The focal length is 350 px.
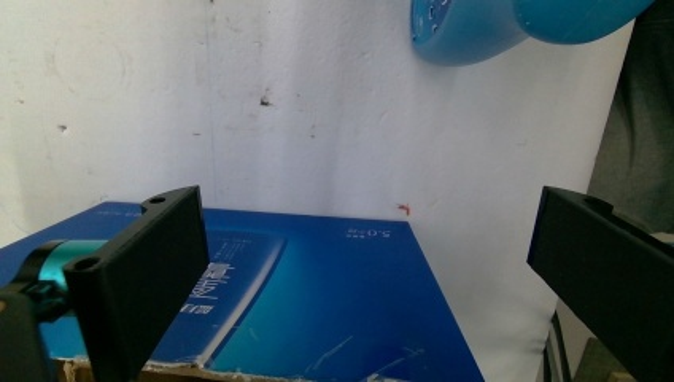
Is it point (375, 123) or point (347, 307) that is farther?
point (375, 123)

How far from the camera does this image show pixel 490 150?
0.260 m

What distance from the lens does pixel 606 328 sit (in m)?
0.069

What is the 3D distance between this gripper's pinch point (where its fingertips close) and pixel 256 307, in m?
0.079

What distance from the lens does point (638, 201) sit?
1.187 ft

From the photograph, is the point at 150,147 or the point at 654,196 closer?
the point at 150,147

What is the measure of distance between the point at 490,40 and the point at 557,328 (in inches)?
10.56

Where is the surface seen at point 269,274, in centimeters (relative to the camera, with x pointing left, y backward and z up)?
(3.5, -18.4, -4.5)

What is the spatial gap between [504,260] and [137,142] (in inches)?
12.05

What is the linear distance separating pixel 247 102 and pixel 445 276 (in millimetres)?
211

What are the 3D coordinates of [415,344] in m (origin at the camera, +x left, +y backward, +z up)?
(-0.033, -0.141, -0.064)

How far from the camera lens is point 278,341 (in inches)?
5.41

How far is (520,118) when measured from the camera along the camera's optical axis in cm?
25.4

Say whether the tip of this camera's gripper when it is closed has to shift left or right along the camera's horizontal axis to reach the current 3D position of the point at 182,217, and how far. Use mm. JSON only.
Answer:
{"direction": "left", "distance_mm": 50}

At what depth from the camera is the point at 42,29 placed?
238mm

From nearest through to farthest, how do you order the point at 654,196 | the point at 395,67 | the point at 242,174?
1. the point at 395,67
2. the point at 242,174
3. the point at 654,196

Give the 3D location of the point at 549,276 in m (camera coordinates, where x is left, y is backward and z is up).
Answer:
(-0.054, -0.086, -0.022)

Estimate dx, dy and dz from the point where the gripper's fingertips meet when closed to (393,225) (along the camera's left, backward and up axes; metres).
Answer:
(-0.034, -0.153, -0.020)

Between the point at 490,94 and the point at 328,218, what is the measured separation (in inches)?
5.94

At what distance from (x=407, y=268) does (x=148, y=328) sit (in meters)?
0.154

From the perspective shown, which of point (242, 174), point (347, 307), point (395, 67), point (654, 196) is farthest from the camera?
point (654, 196)

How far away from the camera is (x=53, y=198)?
0.887 feet

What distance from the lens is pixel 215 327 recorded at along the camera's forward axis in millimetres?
142

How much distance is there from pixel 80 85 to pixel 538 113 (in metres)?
0.336

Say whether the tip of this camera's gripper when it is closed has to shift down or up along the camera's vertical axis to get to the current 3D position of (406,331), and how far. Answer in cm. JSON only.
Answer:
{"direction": "down", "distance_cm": 5.5}

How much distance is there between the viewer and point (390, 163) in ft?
0.861

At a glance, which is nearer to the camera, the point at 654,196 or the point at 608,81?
the point at 608,81
